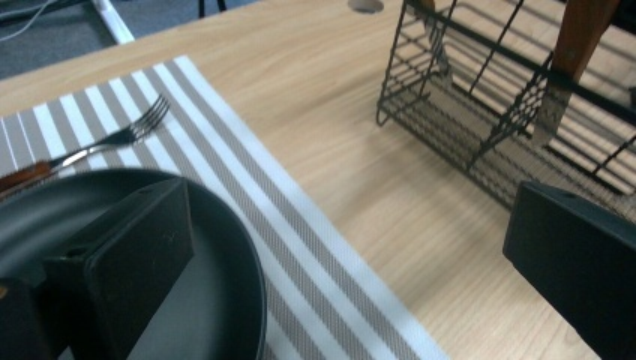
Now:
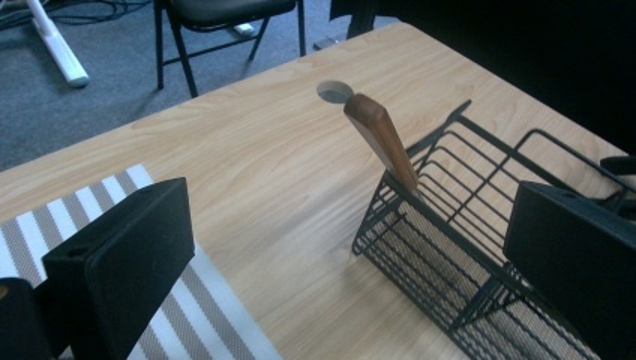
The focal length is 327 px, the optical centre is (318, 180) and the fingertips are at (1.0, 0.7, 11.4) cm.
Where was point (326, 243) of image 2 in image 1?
[351, 116]
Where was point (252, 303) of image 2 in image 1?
[282, 156]
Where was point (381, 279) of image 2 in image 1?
[405, 144]
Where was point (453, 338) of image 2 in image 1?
[470, 176]
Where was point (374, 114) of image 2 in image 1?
out of view
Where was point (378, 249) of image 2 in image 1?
[408, 117]
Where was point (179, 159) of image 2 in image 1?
[220, 52]
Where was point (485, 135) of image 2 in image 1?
out of view
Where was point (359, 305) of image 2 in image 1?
[381, 163]
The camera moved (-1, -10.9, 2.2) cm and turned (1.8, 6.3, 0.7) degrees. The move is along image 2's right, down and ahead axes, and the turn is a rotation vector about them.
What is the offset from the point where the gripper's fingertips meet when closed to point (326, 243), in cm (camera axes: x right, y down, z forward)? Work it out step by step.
Match in image 1: (351, 116)
Lens distortion: small
Corrected for the turn = (351, 116) rotated by (-1.8, -6.3, -0.7) degrees = (314, 127)
Parallax in y = 127 - 243 = -116 px
Pixels from centre = 127 - 180 = -53 px
Depth = (focal length * move down - pixels from centre * move ahead) / parallax = (327 * (-10.9) - (-53) * 2.2) / (-116) = (-3564.3 - (-116.6)) / (-116) = -3447.7 / (-116) = 29.7 cm
Right of the camera = (x - centre x) * depth / focal length = (326 - 318) * 29.7 / 327 = 0.7 cm
Down from the camera = (y - centre y) * depth / focal length = (243 - 180) * 29.7 / 327 = 5.7 cm
From the fingertips = (right, down, depth) - fingertips = (0.7, 5.7, 29.7) - (1.0, 0.7, 11.4) = (-0.3, 5.0, 18.3) cm
Would closing now pinch that exact spot? no
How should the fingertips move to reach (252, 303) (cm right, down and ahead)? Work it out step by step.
Match in image 1: (282, 156)
Lens distortion: small
Corrected for the turn = (282, 156) rotated by (-1.8, -6.3, -0.7) degrees = (245, 167)
Parallax in y = 167 - 303 = -136 px
Pixels from centre = 167 - 180 = -13 px
Depth = (focal length * move down - pixels from centre * move ahead) / parallax = (327 * (-10.9) - (-13) * 2.2) / (-136) = (-3564.3 - (-28.6)) / (-136) = -3535.7 / (-136) = 26.0 cm
Right of the camera = (x - centre x) * depth / focal length = (252 - 318) * 26.0 / 327 = -5.2 cm
Down from the camera = (y - centre y) * depth / focal length = (303 - 180) * 26.0 / 327 = 9.8 cm
From the fingertips = (right, down, depth) - fingertips = (-5.2, 9.8, 26.0) - (1.0, 0.7, 11.4) = (-6.2, 9.1, 14.6) cm
Would closing now pinch that exact spot? no
